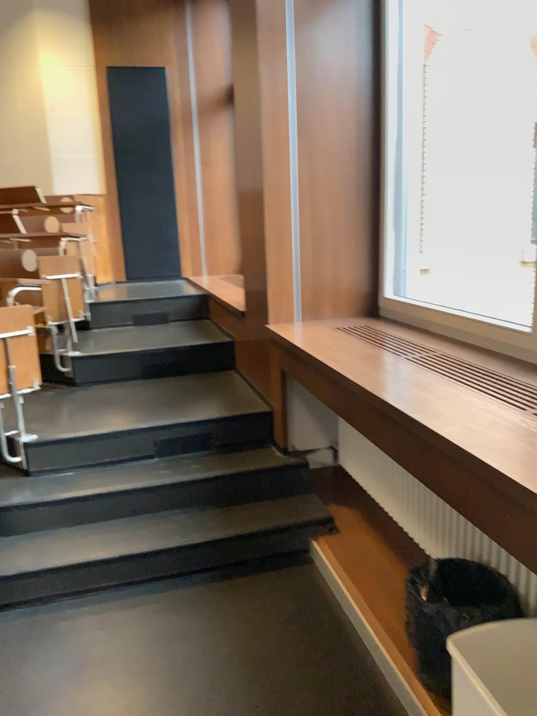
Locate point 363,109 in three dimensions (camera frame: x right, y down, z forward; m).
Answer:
(0.49, -1.22, 3.01)

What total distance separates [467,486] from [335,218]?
1941 mm

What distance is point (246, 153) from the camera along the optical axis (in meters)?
3.57

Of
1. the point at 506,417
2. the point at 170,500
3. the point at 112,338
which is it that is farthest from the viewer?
the point at 112,338

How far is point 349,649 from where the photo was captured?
83.8 inches

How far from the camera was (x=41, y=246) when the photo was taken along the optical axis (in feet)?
13.4

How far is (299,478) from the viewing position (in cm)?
302

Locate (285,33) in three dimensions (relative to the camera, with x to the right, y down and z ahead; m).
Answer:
(0.09, -1.51, 2.84)

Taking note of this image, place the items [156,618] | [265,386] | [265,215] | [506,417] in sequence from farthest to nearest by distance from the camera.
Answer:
1. [265,386]
2. [265,215]
3. [156,618]
4. [506,417]

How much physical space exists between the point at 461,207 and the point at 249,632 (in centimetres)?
232

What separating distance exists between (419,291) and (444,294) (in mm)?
149

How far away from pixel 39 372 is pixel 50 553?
0.91 m

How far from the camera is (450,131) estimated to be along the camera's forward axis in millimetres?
3086

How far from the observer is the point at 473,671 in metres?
1.45

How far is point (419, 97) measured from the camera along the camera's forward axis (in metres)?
3.05

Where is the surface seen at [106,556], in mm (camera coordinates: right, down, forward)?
(-672, 862, 2486)

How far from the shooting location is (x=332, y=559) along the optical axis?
101 inches

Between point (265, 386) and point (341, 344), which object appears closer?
point (341, 344)

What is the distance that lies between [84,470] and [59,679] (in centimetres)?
108

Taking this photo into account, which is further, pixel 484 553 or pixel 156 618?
pixel 156 618

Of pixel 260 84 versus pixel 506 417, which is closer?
pixel 506 417

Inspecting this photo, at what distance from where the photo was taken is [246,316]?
3949 millimetres

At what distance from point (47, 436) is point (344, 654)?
173 cm
